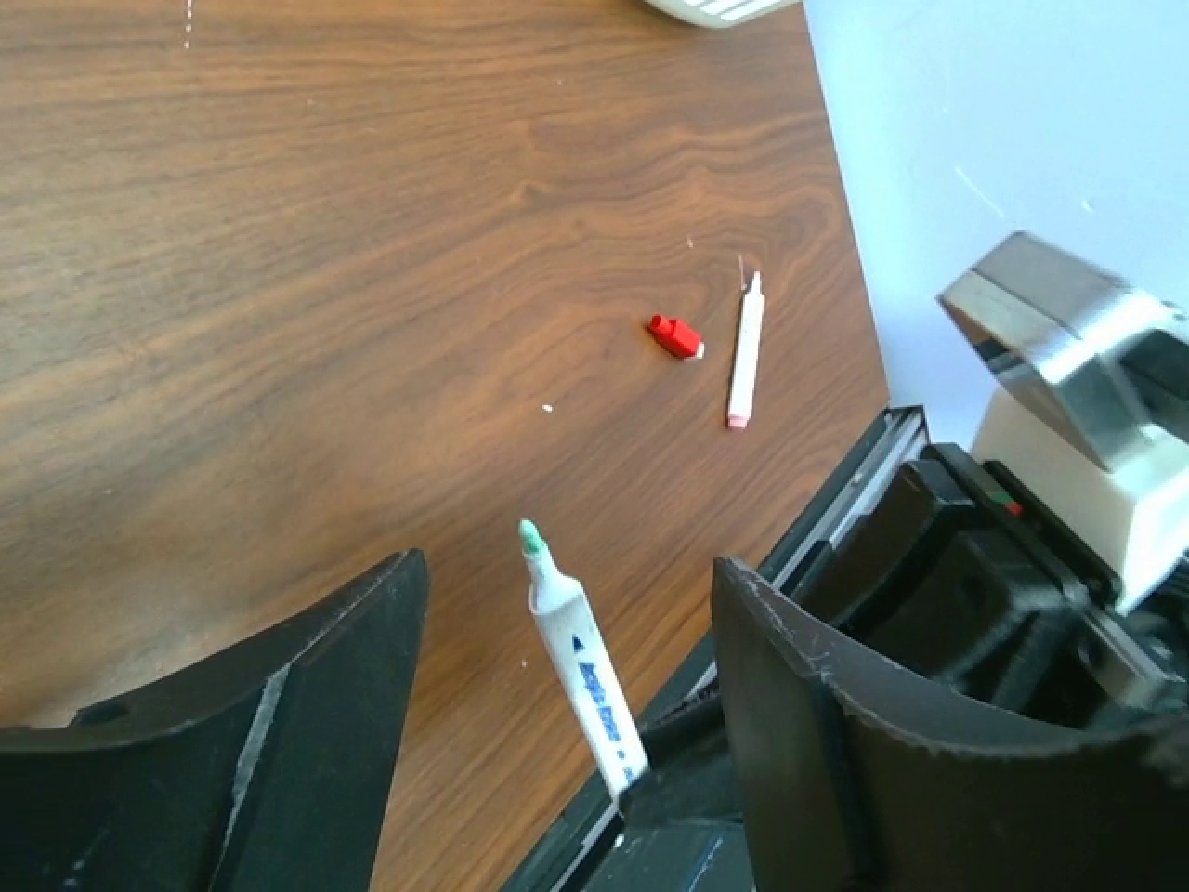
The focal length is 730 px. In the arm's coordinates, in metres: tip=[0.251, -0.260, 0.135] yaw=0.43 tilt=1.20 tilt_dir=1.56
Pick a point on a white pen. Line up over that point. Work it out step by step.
White pen: at (747, 354)
Going straight down, the gripper lands at: (519, 571)
Error right in the image: about 0.286 m
Error up in the image: about 0.136 m
Image right, in the arm's axes = (cos(yaw), sin(yaw)) = (cos(0.43), sin(0.43)) = (0.909, 0.417)
Image up, in the arm's axes = (-sin(yaw), cos(yaw)) = (-0.417, 0.909)
Move = error right * image right + error up * image up = 0.286 * (0.909, 0.417) + 0.136 * (-0.417, 0.909) = (0.203, 0.243) m
Target = tip + move = (0.251, -0.260) + (0.203, 0.243) = (0.454, -0.017) m
Length of the move = sqrt(0.203^2 + 0.243^2) = 0.317 m
Lined up before moving (within 0.02 m)? 0.317 >= 0.02, so no
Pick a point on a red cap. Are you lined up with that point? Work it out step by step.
Red cap: at (677, 337)
Going straight down, the gripper lands at: (519, 571)
Error right in the image: about 0.200 m
Error up in the image: about 0.125 m
Image right, in the arm's axes = (cos(yaw), sin(yaw)) = (cos(0.43), sin(0.43)) = (0.909, 0.417)
Image up, in the arm's axes = (-sin(yaw), cos(yaw)) = (-0.417, 0.909)
Move = error right * image right + error up * image up = 0.200 * (0.909, 0.417) + 0.125 * (-0.417, 0.909) = (0.130, 0.197) m
Target = tip + move = (0.251, -0.260) + (0.130, 0.197) = (0.381, -0.063) m
Length of the move = sqrt(0.130^2 + 0.197^2) = 0.236 m
Lined up (within 0.02 m)? 0.236 >= 0.02, so no
